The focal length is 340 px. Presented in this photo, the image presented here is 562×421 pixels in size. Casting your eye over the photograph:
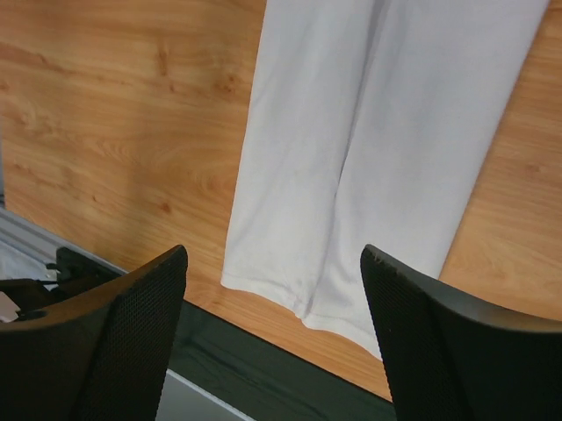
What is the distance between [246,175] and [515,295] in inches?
10.50

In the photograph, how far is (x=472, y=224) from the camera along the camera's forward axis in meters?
0.28

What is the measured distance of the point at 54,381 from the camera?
62mm

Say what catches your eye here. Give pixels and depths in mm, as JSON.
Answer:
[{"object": "black base rail", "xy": [264, 369], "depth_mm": 407}]

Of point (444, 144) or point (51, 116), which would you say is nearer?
point (444, 144)

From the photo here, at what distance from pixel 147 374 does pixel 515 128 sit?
28.8 cm

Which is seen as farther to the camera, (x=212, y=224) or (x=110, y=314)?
(x=212, y=224)

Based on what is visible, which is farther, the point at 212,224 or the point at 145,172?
the point at 145,172

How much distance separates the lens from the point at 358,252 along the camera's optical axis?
32.6 centimetres

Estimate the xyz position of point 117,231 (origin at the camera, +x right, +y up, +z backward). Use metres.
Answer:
(-0.223, -0.032, -0.471)

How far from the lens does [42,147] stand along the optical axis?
0.50m

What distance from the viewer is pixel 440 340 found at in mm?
79

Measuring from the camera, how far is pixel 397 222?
30.6 cm

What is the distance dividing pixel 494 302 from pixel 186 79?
1.208 ft

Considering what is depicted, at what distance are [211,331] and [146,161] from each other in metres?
0.23

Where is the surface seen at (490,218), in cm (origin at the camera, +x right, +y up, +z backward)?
(17.3, -0.8, -27.3)

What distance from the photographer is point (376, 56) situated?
281mm

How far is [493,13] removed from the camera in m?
0.24
